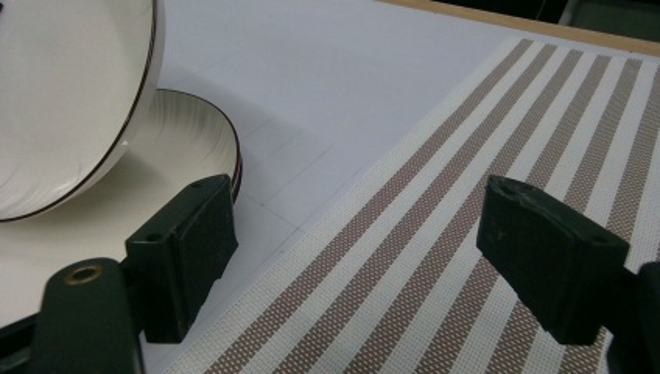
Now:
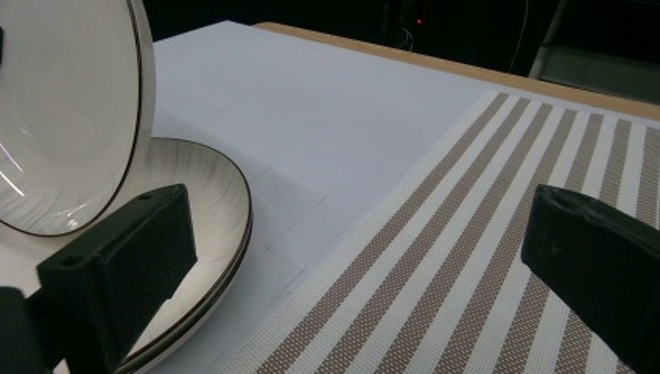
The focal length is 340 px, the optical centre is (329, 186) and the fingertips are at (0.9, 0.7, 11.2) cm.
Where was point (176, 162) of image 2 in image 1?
[166, 114]
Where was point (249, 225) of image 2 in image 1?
[237, 178]
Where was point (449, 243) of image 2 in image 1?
[457, 202]
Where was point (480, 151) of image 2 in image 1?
[497, 102]
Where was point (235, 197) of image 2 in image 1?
[225, 149]
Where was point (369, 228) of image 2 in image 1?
[369, 186]
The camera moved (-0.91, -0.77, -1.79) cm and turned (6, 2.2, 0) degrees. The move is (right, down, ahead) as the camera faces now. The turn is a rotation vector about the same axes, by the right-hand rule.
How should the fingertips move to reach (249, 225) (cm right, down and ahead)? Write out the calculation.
Same point in image 1: (237, 178)
Lens distortion: small
With the camera's turn undone = (237, 178) rotated by (-6, -2.2, 0) degrees = (223, 214)
Shift in x = 223 - 249 = -26 px
Pixels from centre = 223 - 329 = -106 px
Depth = (focal length * move right - pixels from centre * move ahead) / shift = (340 * (-0.91) - (-106) * (-1.79)) / (-26) = (-309.4 - 189.74) / (-26) = -499.14 / (-26) = 19.2 cm
Right of the camera = (x - centre x) * depth / focal length = (249 - 329) * 19.2 / 340 = -4.5 cm
Down from the camera = (y - centre y) * depth / focal length = (225 - 186) * 19.2 / 340 = 2.2 cm
From the fingertips = (right, down, depth) - fingertips = (-4.5, 2.2, 19.2) - (0.9, 0.7, 11.2) = (-5.4, 1.5, 8.0) cm
If I closed now, would that point be between the fingertips? no
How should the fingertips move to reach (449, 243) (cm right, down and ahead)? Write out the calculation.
Same point in image 1: (457, 202)
Lens distortion: small
With the camera's turn undone = (457, 202) rotated by (-6, -2.2, 0) degrees = (444, 238)
Shift in x = 444 - 449 = -5 px, too small to triangulate
Estimated depth ≈ 22.1 cm
Right of the camera = (x - centre x) * depth / focal length = (449 - 329) * 22.1 / 340 = 7.8 cm
Down from the camera = (y - centre y) * depth / focal length = (243 - 186) * 22.1 / 340 = 3.7 cm
From the fingertips = (right, down, depth) - fingertips = (7.8, 3.7, 22.1) - (0.9, 0.7, 11.2) = (6.9, 3.0, 10.9) cm
If I closed now, would that point be between the fingertips? no
